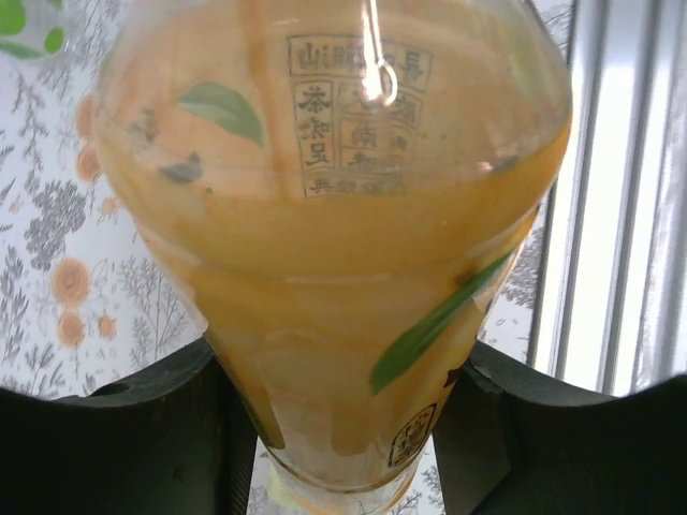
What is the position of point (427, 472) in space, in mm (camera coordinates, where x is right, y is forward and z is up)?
(63, 298, -153)

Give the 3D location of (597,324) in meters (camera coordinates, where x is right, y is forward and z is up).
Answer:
(0.168, 0.272, -0.043)

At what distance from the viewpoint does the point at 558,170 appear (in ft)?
0.91

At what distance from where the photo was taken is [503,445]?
0.07 meters

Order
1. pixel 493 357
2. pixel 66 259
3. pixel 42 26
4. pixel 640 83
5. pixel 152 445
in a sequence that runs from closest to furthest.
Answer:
pixel 152 445 → pixel 493 357 → pixel 640 83 → pixel 42 26 → pixel 66 259

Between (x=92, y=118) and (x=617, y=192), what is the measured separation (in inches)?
16.30

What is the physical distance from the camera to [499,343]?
28.5 centimetres

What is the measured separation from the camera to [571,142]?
0.28 meters

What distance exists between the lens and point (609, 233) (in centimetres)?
27.0

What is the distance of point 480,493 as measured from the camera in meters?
0.08

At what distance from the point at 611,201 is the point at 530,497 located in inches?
10.38

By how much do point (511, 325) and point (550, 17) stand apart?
208mm

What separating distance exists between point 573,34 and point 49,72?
1.406 feet

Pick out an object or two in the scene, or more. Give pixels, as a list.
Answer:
- yellow-orange bottle (334, 247)

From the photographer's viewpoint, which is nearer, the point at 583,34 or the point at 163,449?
the point at 163,449

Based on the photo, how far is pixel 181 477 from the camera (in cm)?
7.5

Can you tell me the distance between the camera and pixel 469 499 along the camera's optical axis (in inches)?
3.59

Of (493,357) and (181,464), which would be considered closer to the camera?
(181,464)
